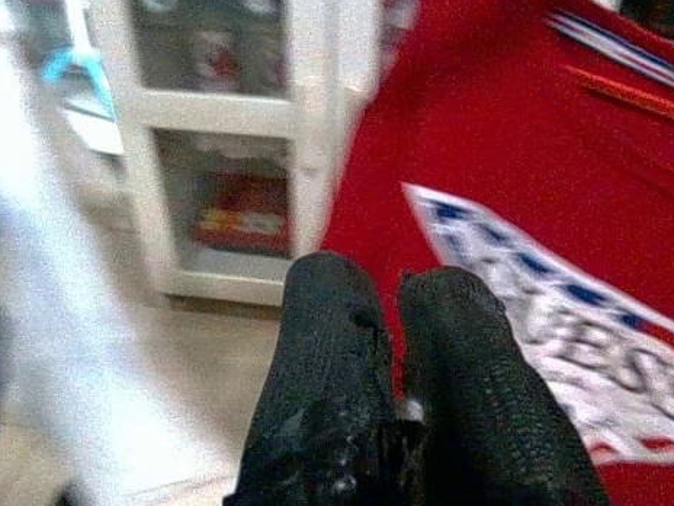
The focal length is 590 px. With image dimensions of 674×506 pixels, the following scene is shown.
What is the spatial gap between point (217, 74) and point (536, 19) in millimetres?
807

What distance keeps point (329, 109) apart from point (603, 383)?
2.251 ft

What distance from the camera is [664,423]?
296mm

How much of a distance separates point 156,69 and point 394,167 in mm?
754

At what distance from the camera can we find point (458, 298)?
8.1 centimetres

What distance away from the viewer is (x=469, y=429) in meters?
0.065

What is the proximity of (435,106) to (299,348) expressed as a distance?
0.890 feet

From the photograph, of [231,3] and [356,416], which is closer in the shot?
[356,416]

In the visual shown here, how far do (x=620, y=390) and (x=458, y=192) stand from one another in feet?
0.439

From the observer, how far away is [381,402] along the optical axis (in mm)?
64

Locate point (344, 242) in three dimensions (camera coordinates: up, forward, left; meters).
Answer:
(0.008, 0.401, -0.006)

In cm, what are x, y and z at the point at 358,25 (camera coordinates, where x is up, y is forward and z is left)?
(32.5, 82.3, -3.1)

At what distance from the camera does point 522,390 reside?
6.6cm

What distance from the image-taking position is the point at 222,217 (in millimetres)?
1214

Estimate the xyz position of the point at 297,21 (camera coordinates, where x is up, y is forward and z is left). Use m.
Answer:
(0.334, 0.831, 0.057)

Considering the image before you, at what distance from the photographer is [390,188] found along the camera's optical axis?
36.4 centimetres

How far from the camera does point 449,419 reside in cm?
6.8

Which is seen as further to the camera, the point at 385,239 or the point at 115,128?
the point at 115,128

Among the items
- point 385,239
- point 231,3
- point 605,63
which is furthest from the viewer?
point 231,3

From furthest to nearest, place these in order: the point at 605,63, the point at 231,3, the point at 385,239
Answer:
the point at 231,3 > the point at 385,239 > the point at 605,63

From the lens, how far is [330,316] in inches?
3.01

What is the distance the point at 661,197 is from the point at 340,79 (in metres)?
0.667

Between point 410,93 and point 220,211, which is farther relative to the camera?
point 220,211
